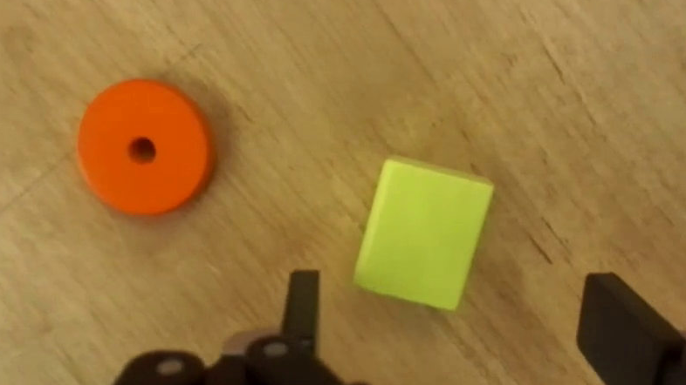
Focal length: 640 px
Width of the orange disc at x=146, y=150 please. Measure in inches. Reply in plain English.
Answer: Approximately 1.4 in.
Width of the green block please. Measure in inches. Reply in plain English.
Answer: Approximately 1.1 in.
From this vantage point, how far off is the orange disc at x=146, y=150? Measure in inches. Reply in plain English.
Answer: Its depth is about 7.0 in.
